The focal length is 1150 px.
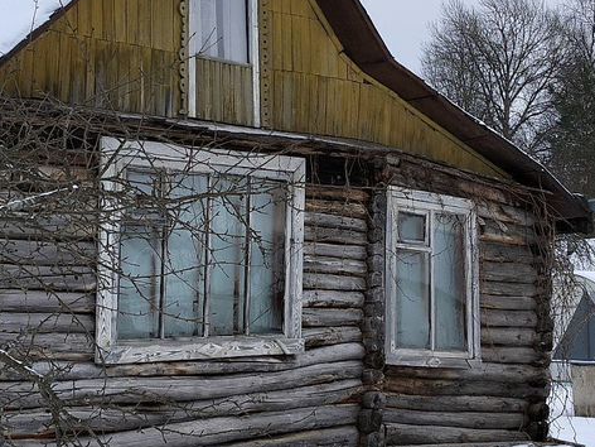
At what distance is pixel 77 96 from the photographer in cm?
942

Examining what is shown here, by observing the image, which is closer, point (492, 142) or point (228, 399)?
point (228, 399)

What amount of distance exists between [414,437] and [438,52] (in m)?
31.8

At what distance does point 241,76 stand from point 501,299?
14.2 feet

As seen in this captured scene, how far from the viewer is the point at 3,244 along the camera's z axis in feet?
28.2

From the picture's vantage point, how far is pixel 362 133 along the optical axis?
1182 cm

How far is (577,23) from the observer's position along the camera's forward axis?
43.8 m

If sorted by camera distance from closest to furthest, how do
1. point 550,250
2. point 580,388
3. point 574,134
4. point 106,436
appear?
point 106,436, point 550,250, point 580,388, point 574,134

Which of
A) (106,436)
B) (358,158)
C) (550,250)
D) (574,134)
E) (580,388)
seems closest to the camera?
(106,436)

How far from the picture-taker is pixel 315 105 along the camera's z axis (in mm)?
11356

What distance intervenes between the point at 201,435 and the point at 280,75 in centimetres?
353

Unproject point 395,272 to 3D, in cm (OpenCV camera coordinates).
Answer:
(100, 49, 1172)

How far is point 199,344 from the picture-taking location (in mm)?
9672

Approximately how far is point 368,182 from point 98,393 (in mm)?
3659

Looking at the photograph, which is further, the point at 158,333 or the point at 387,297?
the point at 387,297

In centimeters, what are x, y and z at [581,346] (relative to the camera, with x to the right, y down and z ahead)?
(508, 219, 2055)

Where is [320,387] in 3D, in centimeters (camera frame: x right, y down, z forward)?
(22, 154, 1085)

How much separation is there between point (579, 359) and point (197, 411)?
12353 millimetres

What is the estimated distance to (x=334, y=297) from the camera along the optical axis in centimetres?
1100

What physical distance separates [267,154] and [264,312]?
4.69 feet

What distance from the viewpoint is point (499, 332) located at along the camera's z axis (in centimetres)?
1302

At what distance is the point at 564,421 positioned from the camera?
19.0 meters

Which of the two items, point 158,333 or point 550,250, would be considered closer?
point 158,333
